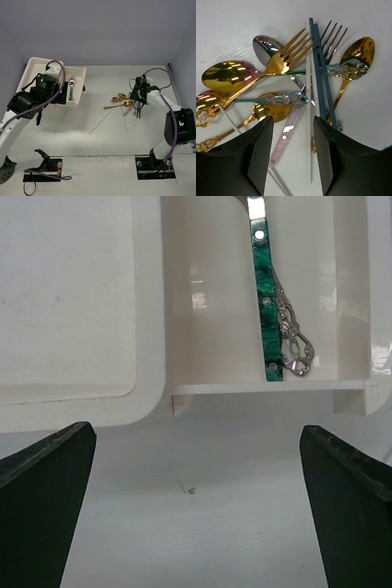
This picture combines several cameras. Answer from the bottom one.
gripper lateral delta to the green-handled fork located at (259,275):
38mm to the right
tool tip to the drawer located at (351,286) along axis:
130mm
the drawer located at (351,286) lateral side:
Right
